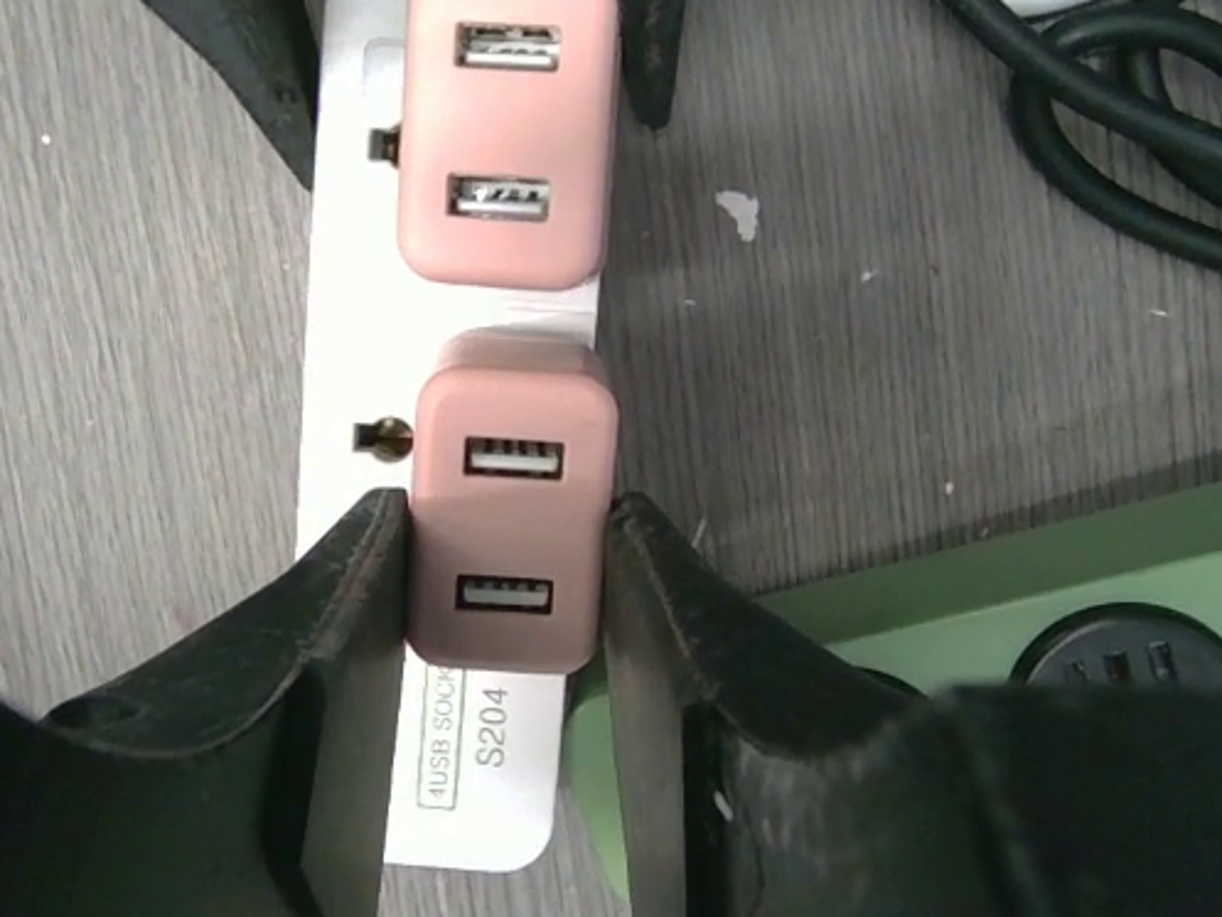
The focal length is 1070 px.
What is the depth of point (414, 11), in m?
0.127
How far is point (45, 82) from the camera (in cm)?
20.7
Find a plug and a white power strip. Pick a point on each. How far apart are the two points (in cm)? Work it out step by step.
Plug: pixel (517, 406), depth ≈ 13.1 cm
White power strip: pixel (480, 716), depth ≈ 17.2 cm
Difference in the image plane ≈ 5.1 cm
Depth difference = 17.2 - 13.1 = 4.1 cm
Distance = √(difference in the image plane² + depth difference²) = √(5.1² + 4.1²) = 6.5 cm
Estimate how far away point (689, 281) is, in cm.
20.5
